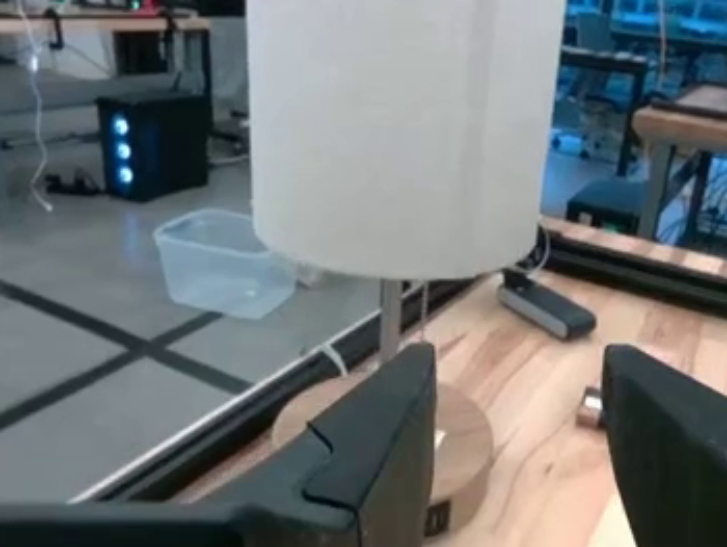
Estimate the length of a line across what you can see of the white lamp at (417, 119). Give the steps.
Real span ≈ 14.2 cm
Edges: (250, 119), (551, 119)
Span in the image = 551 − 250 = 301 px
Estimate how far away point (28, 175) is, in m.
3.258
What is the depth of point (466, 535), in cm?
39.5
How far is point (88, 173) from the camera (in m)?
3.381
